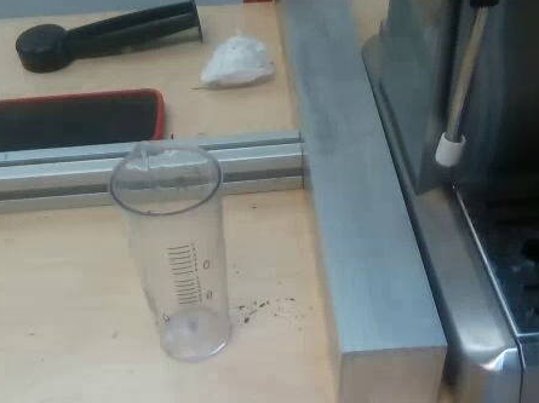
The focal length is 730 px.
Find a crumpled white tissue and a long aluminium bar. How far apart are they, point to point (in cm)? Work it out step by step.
Crumpled white tissue: pixel (236, 62), depth: about 58.7 cm
Long aluminium bar: pixel (354, 193), depth: about 42.3 cm
Offset across the image: about 14.7 cm
Depth offset = 58.7 - 42.3 = 16.4 cm
Distance = sqrt(offset across the image^2 + depth offset^2) = sqrt(14.7^2 + 16.4^2) = 22.0 cm
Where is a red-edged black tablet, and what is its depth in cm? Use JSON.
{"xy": [57, 120], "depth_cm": 55.3}
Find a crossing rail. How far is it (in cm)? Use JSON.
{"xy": [51, 174], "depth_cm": 48.6}
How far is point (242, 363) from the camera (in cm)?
40.7
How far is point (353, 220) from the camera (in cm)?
40.7
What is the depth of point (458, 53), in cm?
35.8
